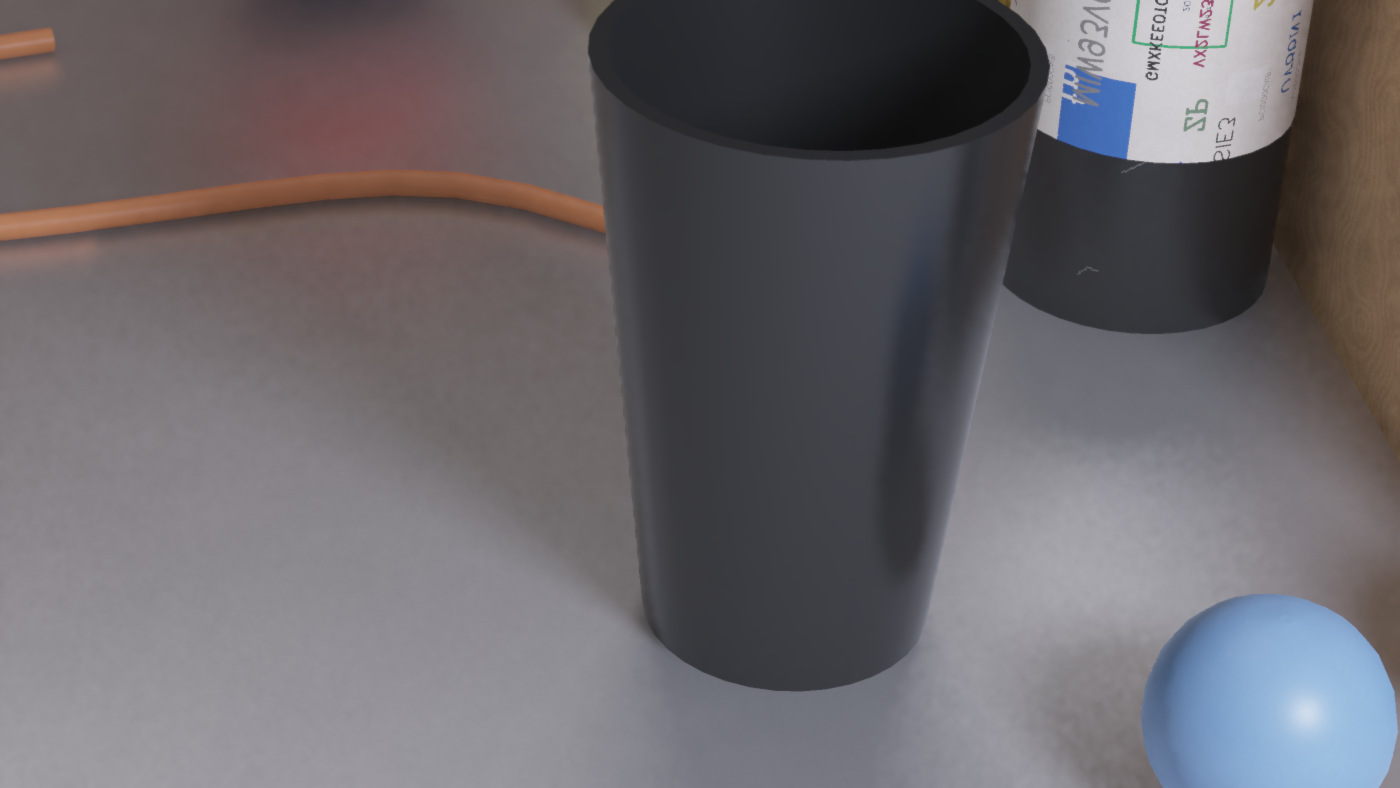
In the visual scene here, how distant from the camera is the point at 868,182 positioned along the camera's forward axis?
0.420 m

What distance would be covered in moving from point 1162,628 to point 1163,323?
0.329 ft

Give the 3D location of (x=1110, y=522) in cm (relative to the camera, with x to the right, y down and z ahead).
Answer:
(7.6, 2.4, 53.0)

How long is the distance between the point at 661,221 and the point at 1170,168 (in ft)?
0.539

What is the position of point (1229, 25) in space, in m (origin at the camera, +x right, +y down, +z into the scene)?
(0.102, -0.071, 0.550)

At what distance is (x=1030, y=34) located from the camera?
1.492 ft

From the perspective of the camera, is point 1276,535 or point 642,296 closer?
point 642,296

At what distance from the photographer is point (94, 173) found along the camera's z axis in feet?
2.064

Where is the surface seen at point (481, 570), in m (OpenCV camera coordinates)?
(-0.039, 0.032, 0.511)

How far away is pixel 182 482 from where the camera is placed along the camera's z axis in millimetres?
531

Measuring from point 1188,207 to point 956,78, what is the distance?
0.114 metres

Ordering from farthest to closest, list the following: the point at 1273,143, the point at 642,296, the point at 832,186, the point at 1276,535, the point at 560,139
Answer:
the point at 560,139 > the point at 1273,143 > the point at 1276,535 > the point at 642,296 > the point at 832,186

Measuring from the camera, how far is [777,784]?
465 mm

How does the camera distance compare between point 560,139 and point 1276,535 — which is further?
point 560,139

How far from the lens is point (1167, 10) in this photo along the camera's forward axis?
547 millimetres

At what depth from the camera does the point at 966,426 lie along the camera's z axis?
18.59 inches

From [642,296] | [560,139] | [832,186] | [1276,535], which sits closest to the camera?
[832,186]

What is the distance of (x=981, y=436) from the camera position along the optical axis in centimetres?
55.3

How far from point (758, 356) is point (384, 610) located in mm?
98

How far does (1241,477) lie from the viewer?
1.785ft

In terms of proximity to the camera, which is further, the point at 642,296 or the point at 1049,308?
the point at 1049,308

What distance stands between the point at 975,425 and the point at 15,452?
0.184 metres

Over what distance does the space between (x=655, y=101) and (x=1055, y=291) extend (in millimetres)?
144
